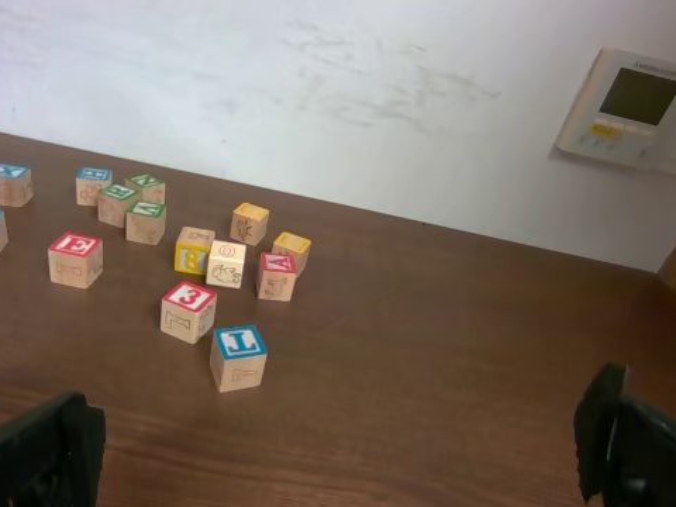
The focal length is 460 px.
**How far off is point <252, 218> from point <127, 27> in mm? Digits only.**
277

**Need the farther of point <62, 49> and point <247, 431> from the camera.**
point <62, 49>

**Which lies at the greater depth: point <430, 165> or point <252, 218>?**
point <430, 165>

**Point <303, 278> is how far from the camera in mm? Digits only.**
452

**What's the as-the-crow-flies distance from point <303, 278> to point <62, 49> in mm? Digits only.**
398

